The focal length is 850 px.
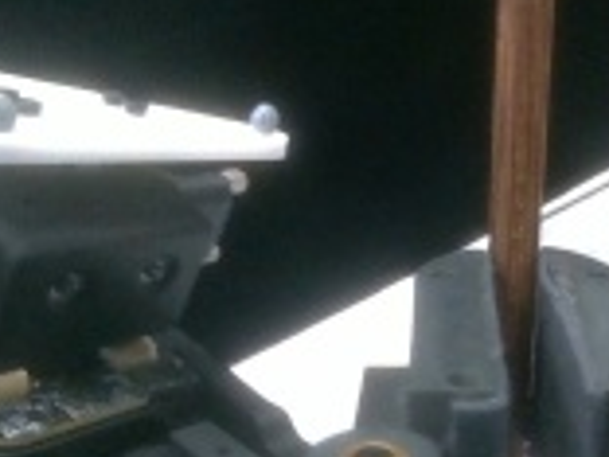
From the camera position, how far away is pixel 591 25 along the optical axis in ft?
2.579

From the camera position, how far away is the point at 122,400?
174mm

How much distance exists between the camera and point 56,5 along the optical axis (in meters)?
0.625

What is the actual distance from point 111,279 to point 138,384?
0.023 metres

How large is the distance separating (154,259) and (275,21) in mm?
522

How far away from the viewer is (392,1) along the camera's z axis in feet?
2.313

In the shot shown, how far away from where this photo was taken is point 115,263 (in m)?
0.174

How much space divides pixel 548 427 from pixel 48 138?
0.115m

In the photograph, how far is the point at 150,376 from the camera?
7.20 inches

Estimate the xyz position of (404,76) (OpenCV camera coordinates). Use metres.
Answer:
(0.087, -0.129, 0.724)

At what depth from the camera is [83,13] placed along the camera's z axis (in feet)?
2.074

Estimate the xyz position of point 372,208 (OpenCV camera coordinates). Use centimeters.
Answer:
(6.2, -1.7, 74.3)

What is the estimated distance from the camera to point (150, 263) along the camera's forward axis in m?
0.181

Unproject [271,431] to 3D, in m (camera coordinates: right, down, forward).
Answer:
(-0.006, 0.043, 0.180)

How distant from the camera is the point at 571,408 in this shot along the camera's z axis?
0.076 m
